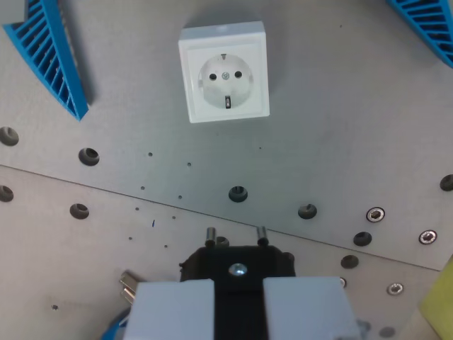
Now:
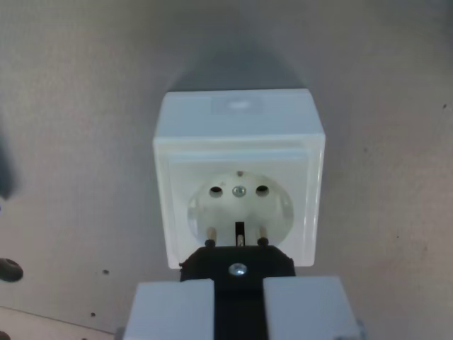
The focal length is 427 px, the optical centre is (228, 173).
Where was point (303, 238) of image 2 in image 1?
[260, 94]
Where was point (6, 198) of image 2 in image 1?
[90, 104]
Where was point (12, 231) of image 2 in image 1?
[93, 127]
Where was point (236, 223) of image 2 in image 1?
[225, 96]
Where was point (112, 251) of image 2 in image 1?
[153, 139]
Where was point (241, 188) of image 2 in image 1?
[226, 73]
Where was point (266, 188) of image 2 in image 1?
[240, 73]
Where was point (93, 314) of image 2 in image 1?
[142, 187]
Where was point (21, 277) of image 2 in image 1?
[98, 162]
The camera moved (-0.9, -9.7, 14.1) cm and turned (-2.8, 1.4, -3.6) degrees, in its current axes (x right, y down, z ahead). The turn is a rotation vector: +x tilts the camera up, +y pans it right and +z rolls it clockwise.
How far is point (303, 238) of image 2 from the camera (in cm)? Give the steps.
In image 1: (260, 94)
Lens distortion: small
Corrected for the turn = (260, 94) rotated by (2.8, -1.4, 3.6) degrees = (255, 74)
Parallax in y = 74 - 238 = -164 px
Pixels from centre = 74 - 173 = -99 px
Depth = (focal length * move down - pixels from centre * move ahead) / parallax = (427 * (-9.7) - (-99) * 14.1) / (-164) = (-4141.9 - (-1395.9)) / (-164) = -2746 / (-164) = 16.7 cm
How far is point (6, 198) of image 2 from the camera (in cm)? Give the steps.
In image 1: (90, 104)
Lens distortion: small
Corrected for the turn = (90, 104) rotated by (2.8, -1.4, 3.6) degrees = (82, 73)
Parallax in y = 73 - 198 = -125 px
Pixels from centre = 73 - 173 = -100 px
Depth = (focal length * move down - pixels from centre * move ahead) / parallax = (427 * (-9.7) - (-100) * 14.1) / (-125) = (-4141.9 - (-1410)) / (-125) = -2731.9 / (-125) = 21.9 cm
